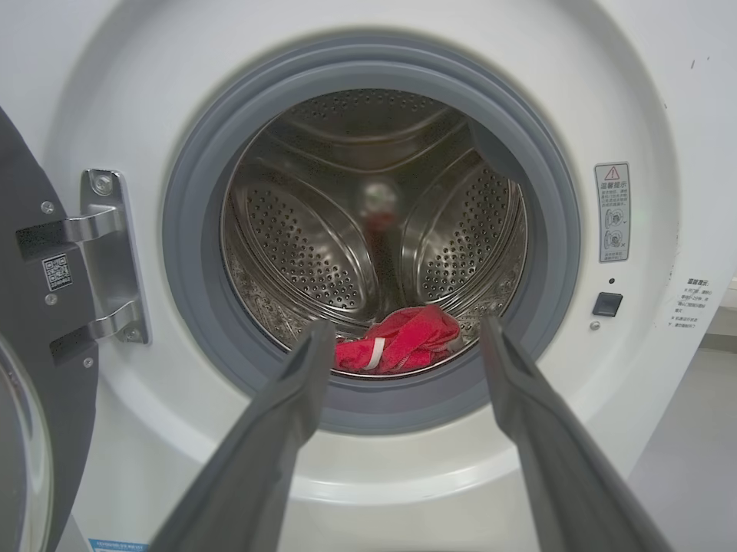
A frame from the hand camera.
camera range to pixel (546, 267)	29 cm.
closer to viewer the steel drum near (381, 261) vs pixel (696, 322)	Pixel (696, 322).
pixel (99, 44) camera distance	23 cm.
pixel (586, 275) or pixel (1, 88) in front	Pixel (1, 88).
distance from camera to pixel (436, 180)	59 cm.
